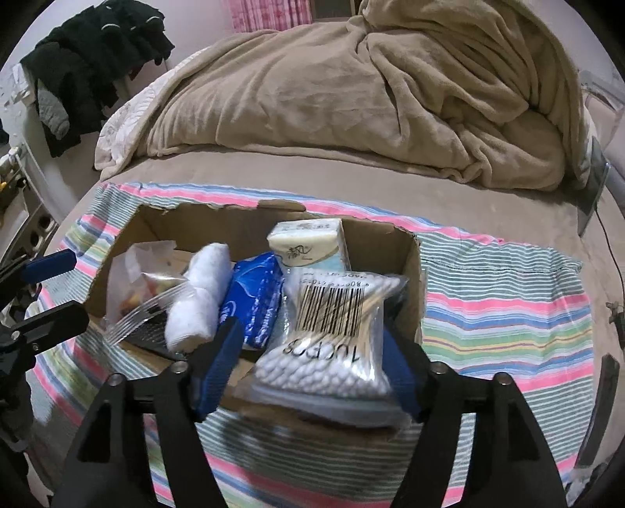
(1) Is a white roll visible? Write 1 for yes and 0 for no.
Solution: 1
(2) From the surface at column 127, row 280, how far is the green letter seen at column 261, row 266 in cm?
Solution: Not found
(3) Find a blue packet and give the pixel.
Solution: column 254, row 296
(4) Where in the image do you see a striped cloth, and how far from the camera (in cm)?
Solution: column 508, row 312, 16 centimetres
